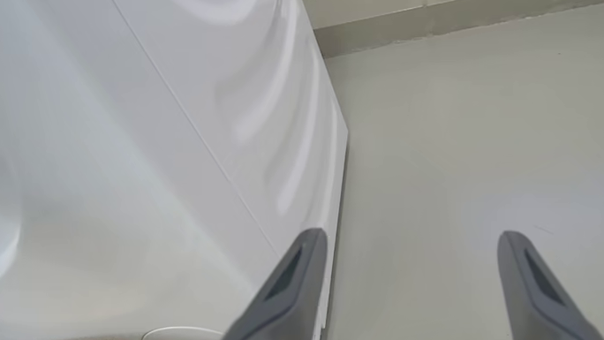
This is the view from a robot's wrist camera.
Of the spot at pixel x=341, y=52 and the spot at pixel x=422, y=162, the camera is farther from the spot at pixel x=341, y=52.
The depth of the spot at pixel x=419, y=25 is 90.4 centimetres.
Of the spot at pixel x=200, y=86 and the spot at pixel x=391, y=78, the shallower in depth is the spot at pixel x=200, y=86.
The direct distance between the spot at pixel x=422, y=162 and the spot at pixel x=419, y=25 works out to 41.7 centimetres.
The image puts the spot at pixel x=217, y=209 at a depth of 34.3 centimetres.
